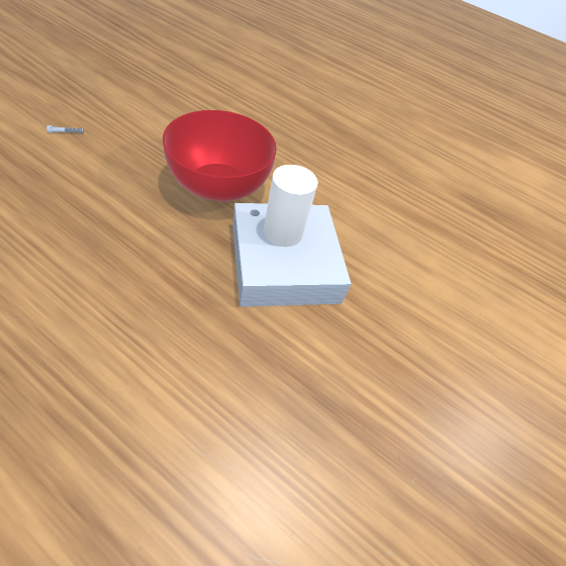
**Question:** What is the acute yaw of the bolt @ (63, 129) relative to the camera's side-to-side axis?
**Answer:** approximately 9°

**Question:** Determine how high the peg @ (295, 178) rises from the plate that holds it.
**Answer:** approximately 48 millimetres

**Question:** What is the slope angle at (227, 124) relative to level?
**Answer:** approximately 83°

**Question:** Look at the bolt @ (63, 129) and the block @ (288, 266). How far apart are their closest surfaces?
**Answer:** approximately 165 millimetres

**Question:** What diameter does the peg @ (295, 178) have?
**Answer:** approximately 29 millimetres

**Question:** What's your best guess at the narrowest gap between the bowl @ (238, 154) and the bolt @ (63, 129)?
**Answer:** approximately 93 millimetres

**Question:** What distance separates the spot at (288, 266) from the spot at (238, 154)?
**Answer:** approximately 138 millimetres

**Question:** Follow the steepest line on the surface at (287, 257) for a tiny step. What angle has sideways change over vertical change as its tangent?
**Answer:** approximately 90°

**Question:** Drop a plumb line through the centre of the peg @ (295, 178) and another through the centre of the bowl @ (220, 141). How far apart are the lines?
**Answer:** approximately 87 millimetres

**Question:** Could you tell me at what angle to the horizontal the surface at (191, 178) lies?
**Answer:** approximately 85°

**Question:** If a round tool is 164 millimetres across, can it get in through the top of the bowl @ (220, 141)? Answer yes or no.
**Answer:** no

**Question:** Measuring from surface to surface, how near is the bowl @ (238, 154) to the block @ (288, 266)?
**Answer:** approximately 7 millimetres

